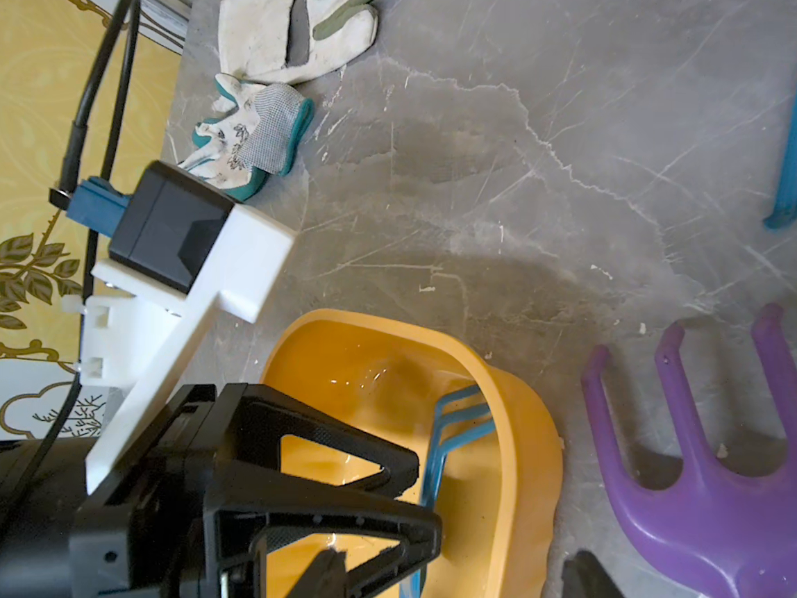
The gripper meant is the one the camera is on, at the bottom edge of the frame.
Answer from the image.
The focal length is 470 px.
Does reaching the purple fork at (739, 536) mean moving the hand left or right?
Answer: right
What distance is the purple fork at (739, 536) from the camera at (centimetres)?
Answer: 15.0 cm
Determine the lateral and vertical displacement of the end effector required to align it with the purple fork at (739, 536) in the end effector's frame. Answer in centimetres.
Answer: right: 9.5 cm / down: 4.0 cm
